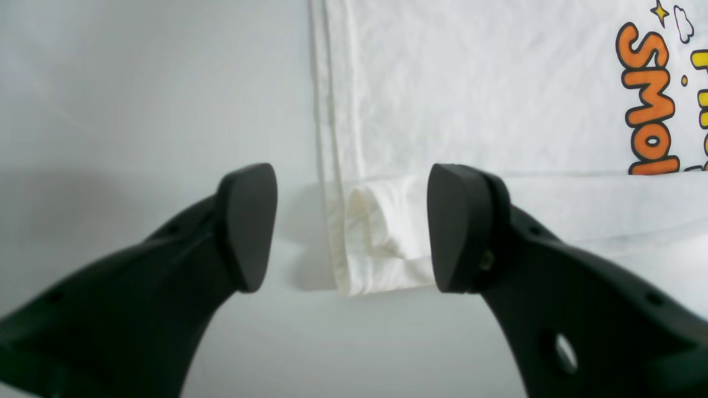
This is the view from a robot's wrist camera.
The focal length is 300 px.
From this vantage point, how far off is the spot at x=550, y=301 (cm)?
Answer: Approximately 6.7 cm
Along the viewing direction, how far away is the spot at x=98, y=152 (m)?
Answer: Approximately 0.191 m
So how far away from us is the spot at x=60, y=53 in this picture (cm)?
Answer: Approximately 18.3 cm
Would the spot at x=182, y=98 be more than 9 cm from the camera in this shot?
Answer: Yes
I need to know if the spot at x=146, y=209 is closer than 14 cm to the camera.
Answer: No
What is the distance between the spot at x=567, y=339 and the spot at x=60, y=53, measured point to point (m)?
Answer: Approximately 0.287 m
